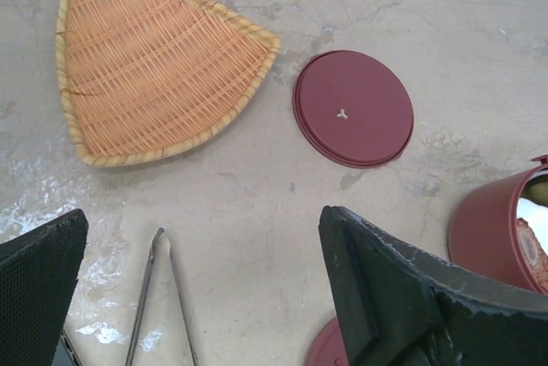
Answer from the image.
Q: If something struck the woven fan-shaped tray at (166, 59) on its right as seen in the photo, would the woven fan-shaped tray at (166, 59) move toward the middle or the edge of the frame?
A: the edge
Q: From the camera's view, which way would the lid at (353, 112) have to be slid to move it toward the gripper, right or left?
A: left
